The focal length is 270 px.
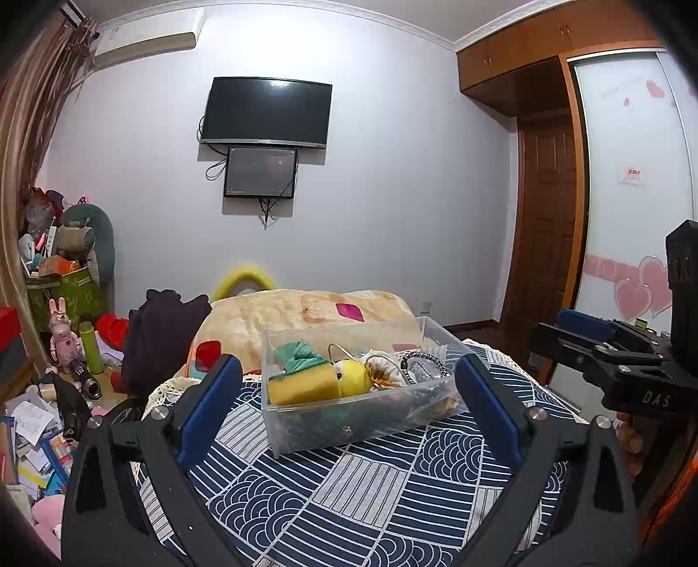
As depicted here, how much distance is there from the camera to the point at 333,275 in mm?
1693

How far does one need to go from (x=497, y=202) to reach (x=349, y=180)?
53.85 inches

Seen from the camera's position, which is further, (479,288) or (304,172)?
(479,288)

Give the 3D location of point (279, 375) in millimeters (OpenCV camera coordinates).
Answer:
(-65, 86, 232)

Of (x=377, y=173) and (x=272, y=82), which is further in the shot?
(x=377, y=173)

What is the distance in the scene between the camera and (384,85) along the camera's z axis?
4.774 ft

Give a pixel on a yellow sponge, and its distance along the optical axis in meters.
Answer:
(302,385), 0.220 meters

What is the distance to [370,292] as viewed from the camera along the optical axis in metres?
1.026

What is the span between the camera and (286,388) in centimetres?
22.0

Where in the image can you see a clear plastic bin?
[305, 429]

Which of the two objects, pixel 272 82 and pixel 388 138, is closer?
pixel 272 82

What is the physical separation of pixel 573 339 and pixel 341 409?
198 millimetres

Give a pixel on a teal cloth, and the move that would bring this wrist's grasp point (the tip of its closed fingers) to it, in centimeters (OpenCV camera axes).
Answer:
(299,354), offset (-5.8, 4.8, 16.7)

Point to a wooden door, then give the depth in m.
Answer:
(545, 217), 1.722 m

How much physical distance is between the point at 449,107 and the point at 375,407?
7.134ft

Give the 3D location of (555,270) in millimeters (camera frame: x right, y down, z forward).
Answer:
(1619, -93, 1659)

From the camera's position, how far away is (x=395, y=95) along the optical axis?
1497 millimetres

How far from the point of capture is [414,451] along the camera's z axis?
0.240 m

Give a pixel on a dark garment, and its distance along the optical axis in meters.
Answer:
[161,331], 0.583 meters

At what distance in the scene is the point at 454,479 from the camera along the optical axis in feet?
0.648

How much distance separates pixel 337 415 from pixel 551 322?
2201 millimetres

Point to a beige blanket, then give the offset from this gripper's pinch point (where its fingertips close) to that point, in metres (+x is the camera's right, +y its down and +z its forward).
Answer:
(301, 312), offset (-0.143, 0.055, 0.659)

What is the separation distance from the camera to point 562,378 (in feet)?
3.583
